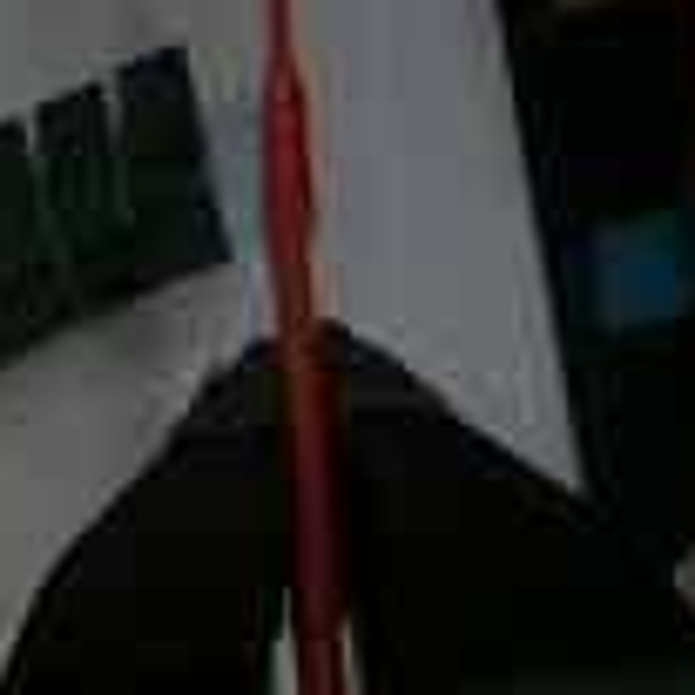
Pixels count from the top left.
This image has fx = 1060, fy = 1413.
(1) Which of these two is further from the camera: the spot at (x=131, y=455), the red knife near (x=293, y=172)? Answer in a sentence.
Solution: The spot at (x=131, y=455) is deeper.
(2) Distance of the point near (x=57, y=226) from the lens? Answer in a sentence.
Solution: Its depth is about 274 millimetres.
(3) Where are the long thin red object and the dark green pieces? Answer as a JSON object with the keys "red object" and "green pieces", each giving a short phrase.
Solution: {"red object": "between the gripper's jaws", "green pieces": "on the pale board, left of the red object"}
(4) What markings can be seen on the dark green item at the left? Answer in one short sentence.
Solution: Thin pale lines run across it, dividing it into separate sections.
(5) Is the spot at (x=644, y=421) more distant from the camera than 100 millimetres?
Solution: Yes
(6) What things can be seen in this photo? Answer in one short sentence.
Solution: A dark gripper, a long thin red object, a row of dark green pieces, a pale board and a blue object on a dark surface are in view.
